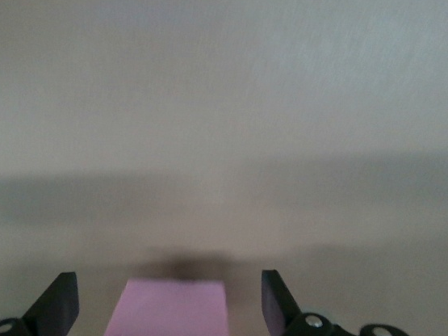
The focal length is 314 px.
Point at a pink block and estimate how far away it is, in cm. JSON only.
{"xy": [169, 314], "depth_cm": 16.6}
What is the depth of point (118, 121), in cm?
19.7
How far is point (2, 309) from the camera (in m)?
0.22
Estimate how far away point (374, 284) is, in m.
0.20
